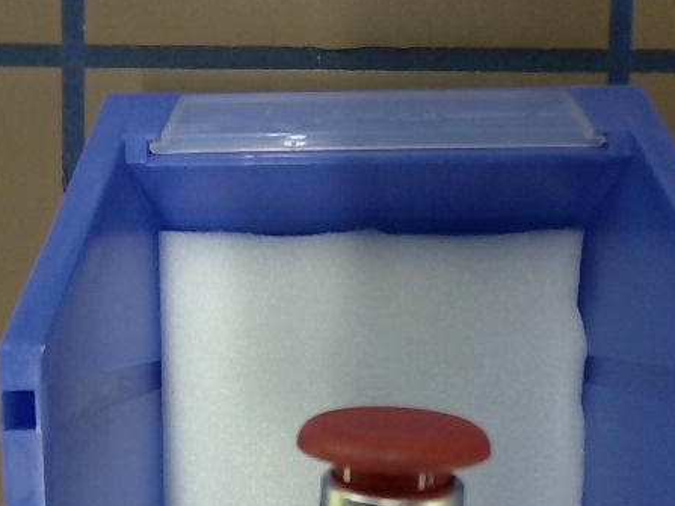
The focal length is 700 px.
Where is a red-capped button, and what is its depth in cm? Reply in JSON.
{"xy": [384, 449], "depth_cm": 14.3}
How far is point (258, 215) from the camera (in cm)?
27.3
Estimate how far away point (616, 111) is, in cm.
25.0
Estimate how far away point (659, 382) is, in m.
0.22
